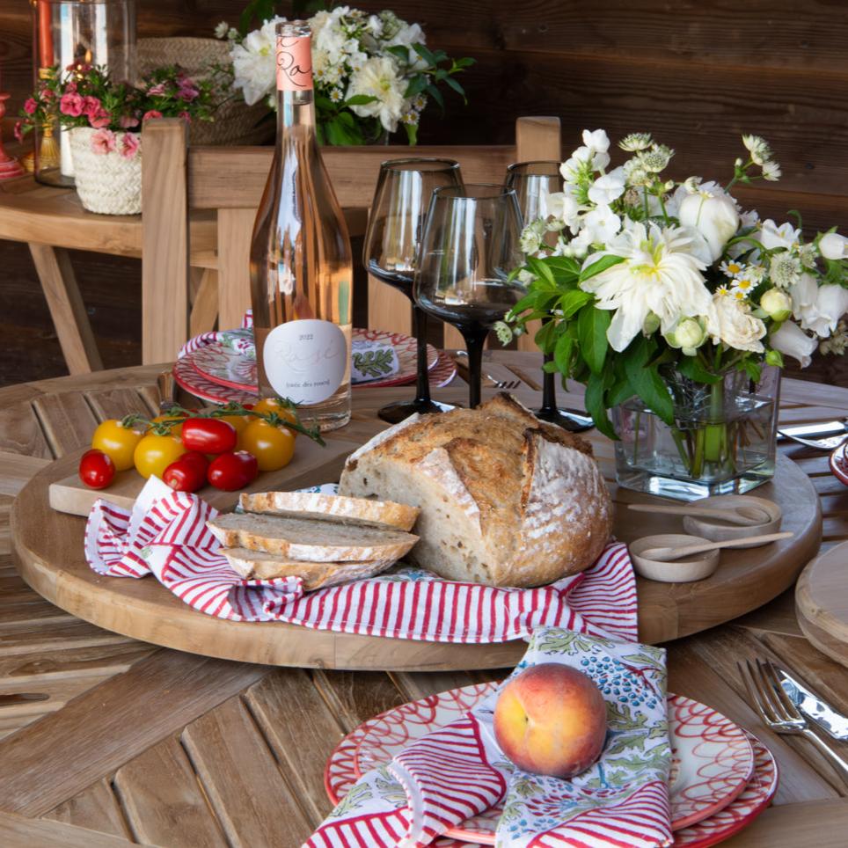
Quick check: the rosé wine bottle at <303, 257> wider than 0.6 feet? Return a boolean.
Answer: false
I'm trying to tell which is farther from the camera, the sourdough bread loaf at <489, 494> or the rosé wine bottle at <303, 257>.
Answer: the rosé wine bottle
The red patterned dinner plate at <249, 398> or the rosé wine bottle at <303, 257>: which one's larger?
Answer: the rosé wine bottle
What is the maximum extent of the stacked plate at <239, 367>?
Answer: 0.8 feet
Let me know the depth of the red striped napkin at <349, 605>.
Answer: 4.1 feet
